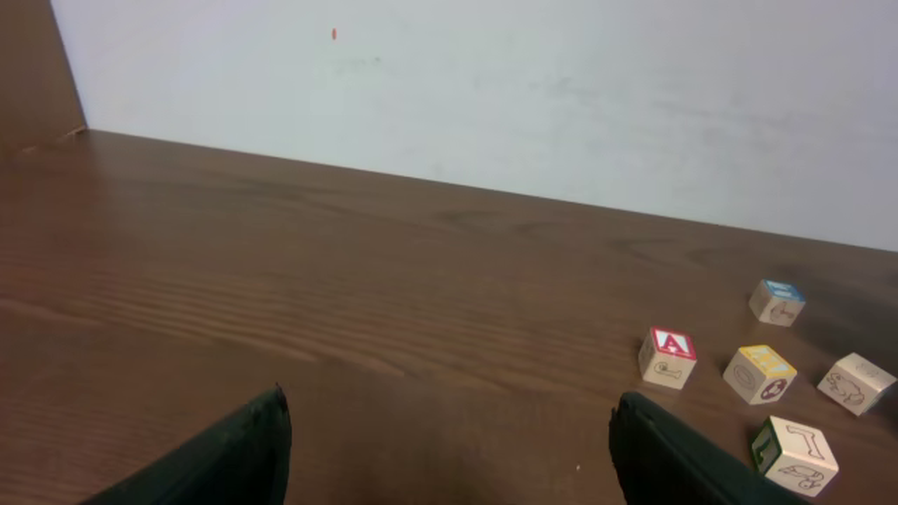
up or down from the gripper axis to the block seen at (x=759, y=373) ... Down.
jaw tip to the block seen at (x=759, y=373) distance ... 0.32 meters.
